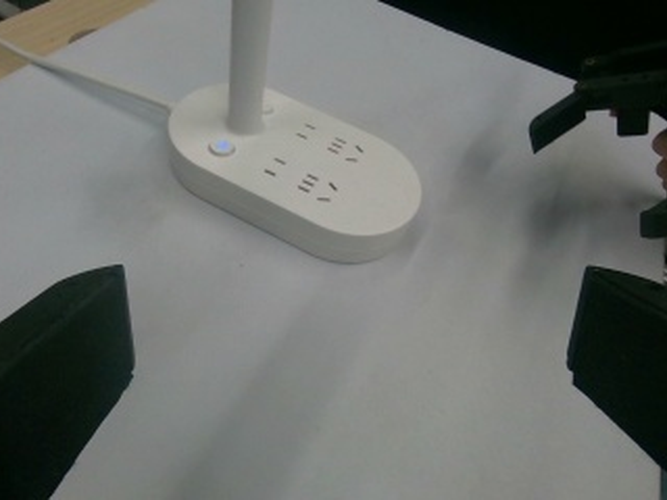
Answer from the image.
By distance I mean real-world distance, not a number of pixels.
Now find how far point 51,411 is from point 151,321.
Answer: 19.0 cm
Now find how far point 205,207 is from point 470,78.
Answer: 30.4 cm
Now find how far point 497,303 is from point 78,234.
Answer: 26.5 cm
What distance is point 151,321 from the camera at?
Answer: 24.2 cm
Is point 205,207 more remote from the camera than point 470,78? Reply YES or NO.
Answer: NO
Depth-wise, point 78,234 or point 513,190: which comes first?
Answer: point 78,234
Say which is more distant from the camera: point 51,411 or point 497,303.
Answer: point 497,303
